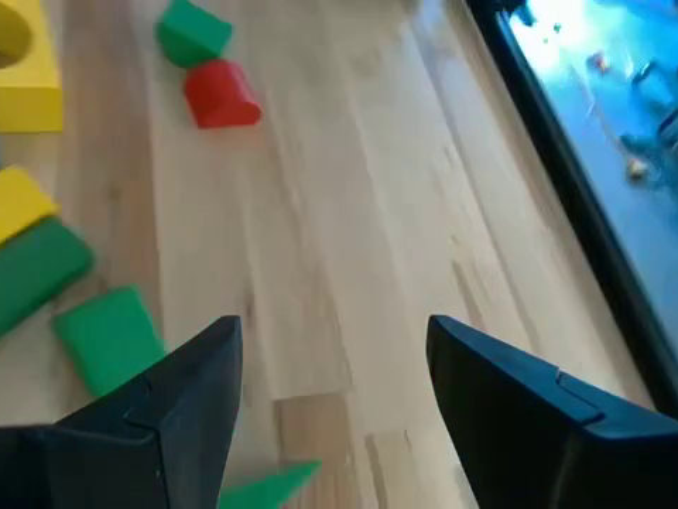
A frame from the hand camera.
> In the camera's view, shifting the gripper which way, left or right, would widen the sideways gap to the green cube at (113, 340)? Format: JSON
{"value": "right"}
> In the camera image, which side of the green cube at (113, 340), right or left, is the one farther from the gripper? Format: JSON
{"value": "left"}
